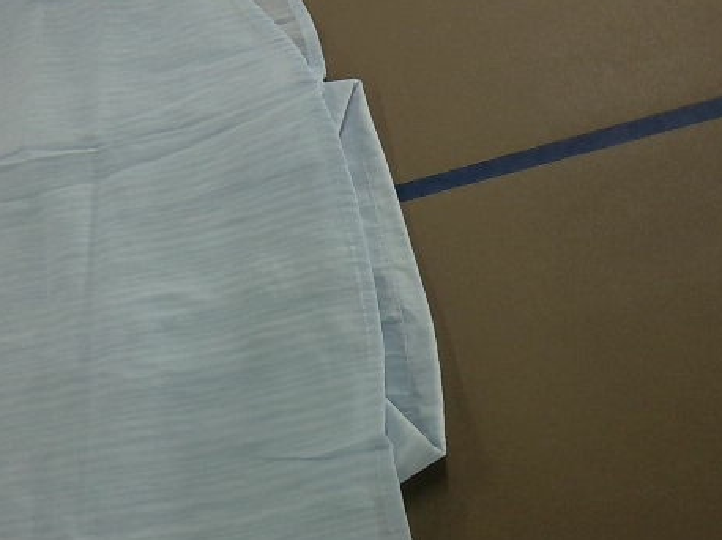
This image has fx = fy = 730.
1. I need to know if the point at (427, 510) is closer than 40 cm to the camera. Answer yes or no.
yes
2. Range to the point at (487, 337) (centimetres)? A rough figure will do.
The depth is 32 cm.
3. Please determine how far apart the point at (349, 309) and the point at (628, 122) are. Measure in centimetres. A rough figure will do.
About 16 cm.
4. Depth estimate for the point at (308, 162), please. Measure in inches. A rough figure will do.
The camera is 15 in from the point at (308, 162).
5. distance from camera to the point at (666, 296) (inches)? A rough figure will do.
Roughly 12 in from the viewpoint.
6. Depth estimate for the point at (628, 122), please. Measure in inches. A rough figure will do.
The point at (628, 122) sits about 13 in away.
